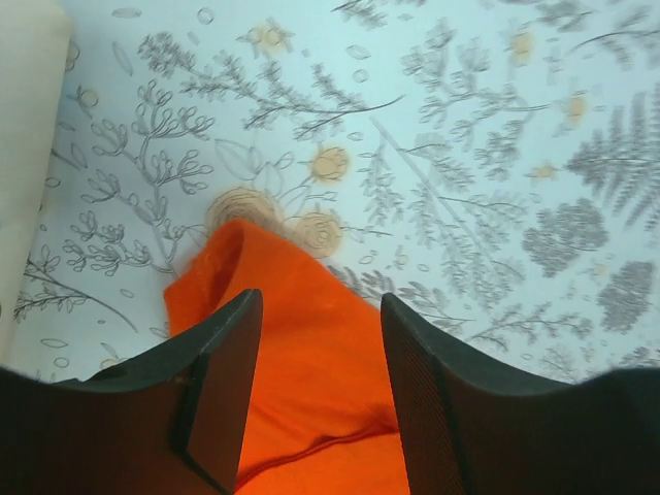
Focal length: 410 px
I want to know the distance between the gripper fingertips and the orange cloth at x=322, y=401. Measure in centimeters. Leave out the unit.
11.8
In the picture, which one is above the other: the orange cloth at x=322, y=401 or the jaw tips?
the jaw tips
